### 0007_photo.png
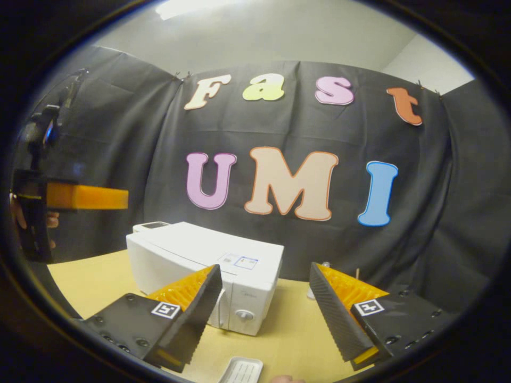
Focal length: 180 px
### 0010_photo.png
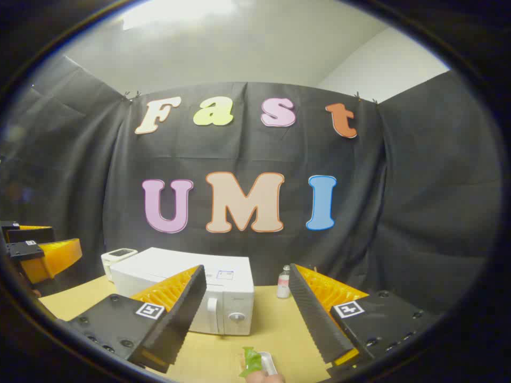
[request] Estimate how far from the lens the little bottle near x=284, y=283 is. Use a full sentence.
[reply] The camera is separated from the little bottle near x=284, y=283 by 0.626 meters.
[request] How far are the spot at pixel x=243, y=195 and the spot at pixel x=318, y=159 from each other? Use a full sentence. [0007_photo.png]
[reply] The distance of the spot at pixel x=243, y=195 from the spot at pixel x=318, y=159 is about 0.349 meters.
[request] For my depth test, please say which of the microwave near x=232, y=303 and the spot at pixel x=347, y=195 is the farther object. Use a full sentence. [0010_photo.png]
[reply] For the microwave near x=232, y=303 versus the spot at pixel x=347, y=195, the deeper object is the spot at pixel x=347, y=195.
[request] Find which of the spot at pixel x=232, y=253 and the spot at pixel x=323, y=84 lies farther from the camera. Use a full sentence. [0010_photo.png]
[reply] As for the spot at pixel x=232, y=253 and the spot at pixel x=323, y=84, the farther away is the spot at pixel x=323, y=84.
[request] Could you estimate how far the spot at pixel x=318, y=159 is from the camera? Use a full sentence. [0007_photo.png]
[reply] Measured from the camera, the spot at pixel x=318, y=159 is 0.623 meters away.
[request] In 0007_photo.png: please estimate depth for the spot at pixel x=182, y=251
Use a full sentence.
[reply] The spot at pixel x=182, y=251 appears at a camera distance of 0.382 meters.
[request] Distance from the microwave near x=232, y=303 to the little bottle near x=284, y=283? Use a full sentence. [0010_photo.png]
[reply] The 3D distance between the little bottle near x=284, y=283 and the microwave near x=232, y=303 comes to 0.364 meters.
